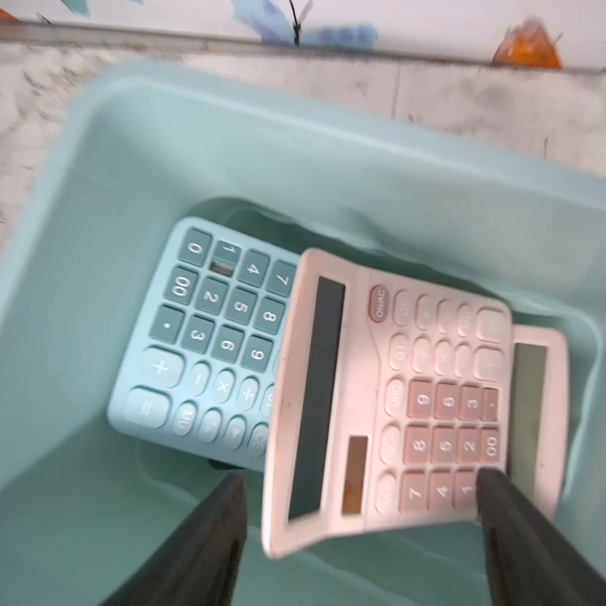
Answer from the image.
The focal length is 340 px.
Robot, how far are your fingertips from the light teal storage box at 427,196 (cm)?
Around 10.3 cm, I'd say.
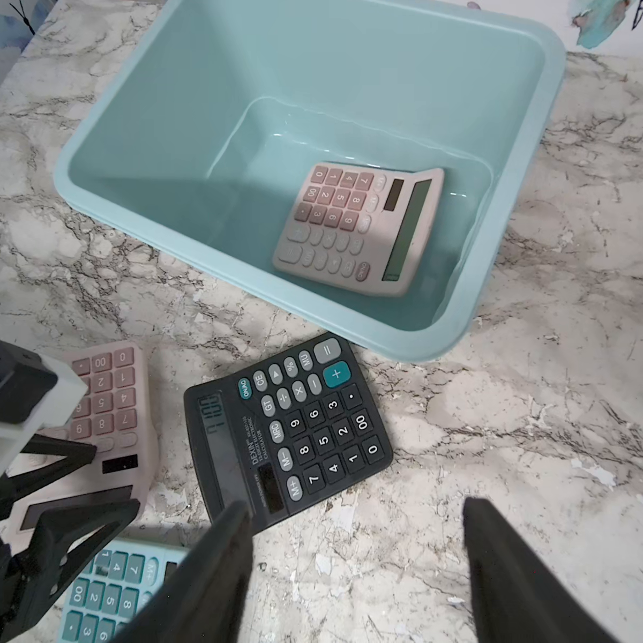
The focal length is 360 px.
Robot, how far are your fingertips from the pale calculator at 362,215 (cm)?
Around 27.8 cm, I'd say.
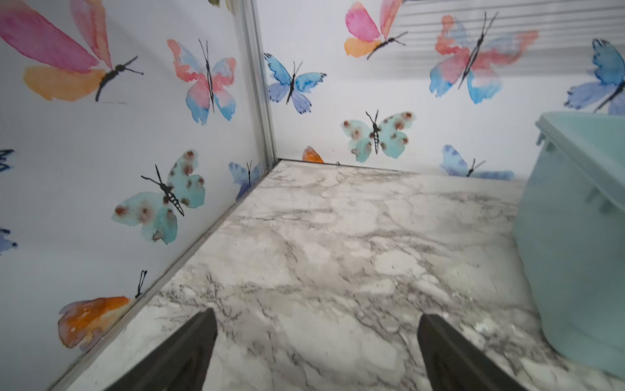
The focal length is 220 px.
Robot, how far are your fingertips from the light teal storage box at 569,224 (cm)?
Around 22.2 cm, I'd say.
